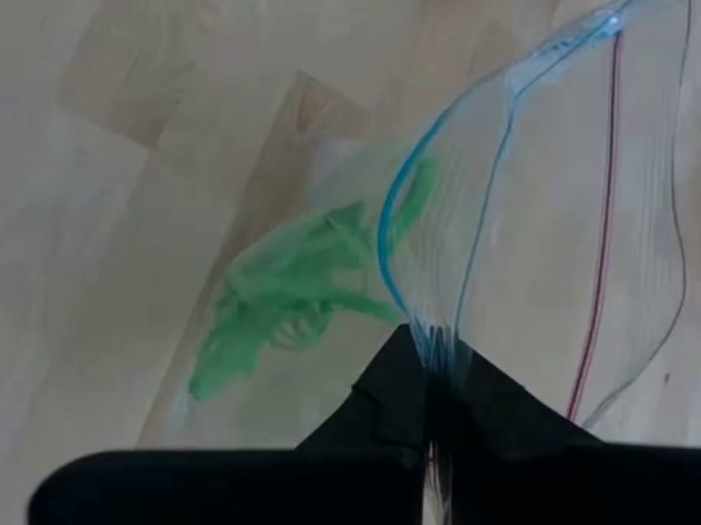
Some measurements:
From the lens, the surface at [532, 151] is about 297mm away.
Out of the surface at [228, 414] and the surface at [481, 185], closest to the camera is the surface at [228, 414].
The real-world distance between the surface at [93, 74] and the surface at [481, 185] is approximately 198mm.
In camera coordinates, the surface at [93, 74] has a depth of 213mm.
The surface at [278, 257] lies at a distance from the surface at [332, 321] of about 41mm.
